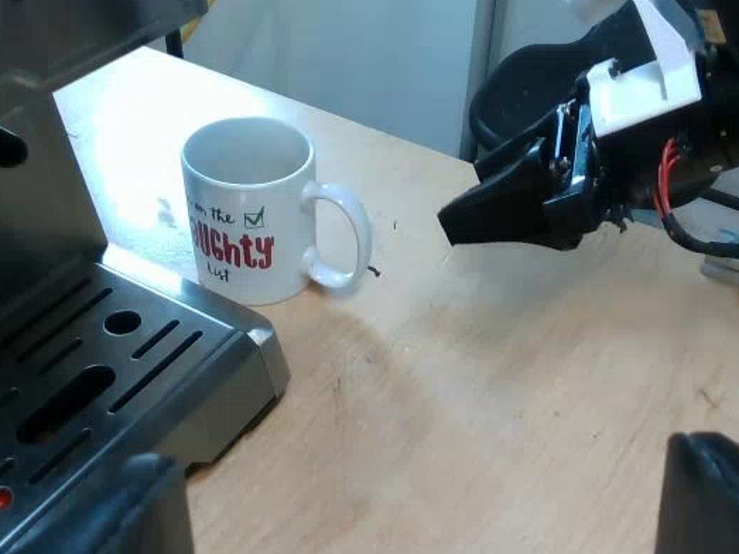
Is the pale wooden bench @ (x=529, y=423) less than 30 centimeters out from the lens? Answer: no
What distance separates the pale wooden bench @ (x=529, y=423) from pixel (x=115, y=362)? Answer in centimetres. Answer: about 23.0 centimeters
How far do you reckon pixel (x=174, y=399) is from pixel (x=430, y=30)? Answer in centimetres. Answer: about 109.3 centimeters
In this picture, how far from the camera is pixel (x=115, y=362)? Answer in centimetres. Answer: about 43.6 centimeters
